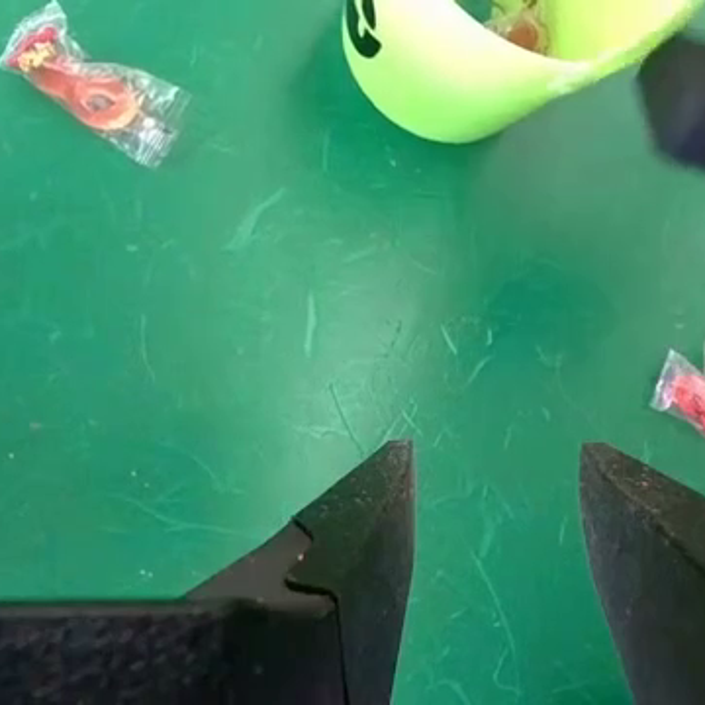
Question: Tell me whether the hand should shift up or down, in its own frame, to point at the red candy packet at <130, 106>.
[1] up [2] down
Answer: 1

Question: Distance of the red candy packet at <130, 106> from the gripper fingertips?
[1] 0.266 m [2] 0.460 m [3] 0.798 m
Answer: 1

